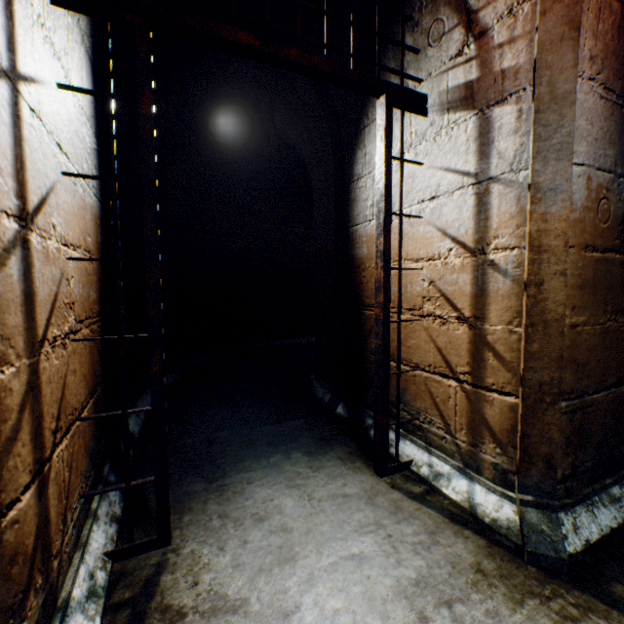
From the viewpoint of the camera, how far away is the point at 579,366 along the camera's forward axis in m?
1.36

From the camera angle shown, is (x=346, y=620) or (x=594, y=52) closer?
(x=346, y=620)

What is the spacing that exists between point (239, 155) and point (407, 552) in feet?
15.5

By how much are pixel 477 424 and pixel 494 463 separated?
179mm

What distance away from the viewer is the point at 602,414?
4.81 ft

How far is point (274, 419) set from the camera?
264 cm

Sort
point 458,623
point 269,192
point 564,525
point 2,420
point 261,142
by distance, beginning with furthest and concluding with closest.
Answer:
1. point 269,192
2. point 261,142
3. point 564,525
4. point 458,623
5. point 2,420

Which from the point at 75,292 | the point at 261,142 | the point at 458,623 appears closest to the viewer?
the point at 458,623

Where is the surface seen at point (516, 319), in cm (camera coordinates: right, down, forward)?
(90, 3, 137)

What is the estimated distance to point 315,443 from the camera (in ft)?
7.34

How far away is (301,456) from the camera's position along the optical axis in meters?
2.05

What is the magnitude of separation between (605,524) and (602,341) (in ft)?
2.64

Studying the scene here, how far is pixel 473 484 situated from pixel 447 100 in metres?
1.97

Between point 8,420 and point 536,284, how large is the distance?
69.3 inches

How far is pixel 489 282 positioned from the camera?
1.46 m

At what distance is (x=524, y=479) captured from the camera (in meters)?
1.37

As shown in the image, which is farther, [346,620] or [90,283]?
[90,283]

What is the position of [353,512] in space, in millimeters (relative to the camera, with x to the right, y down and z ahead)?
(205, 989, 1540)

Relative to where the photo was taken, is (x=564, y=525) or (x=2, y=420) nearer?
(x=2, y=420)

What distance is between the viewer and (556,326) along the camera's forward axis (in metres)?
1.29

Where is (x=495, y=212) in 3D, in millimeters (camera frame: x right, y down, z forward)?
(840, -457, 1427)

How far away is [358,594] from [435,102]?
2299mm

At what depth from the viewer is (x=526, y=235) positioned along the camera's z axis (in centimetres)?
131
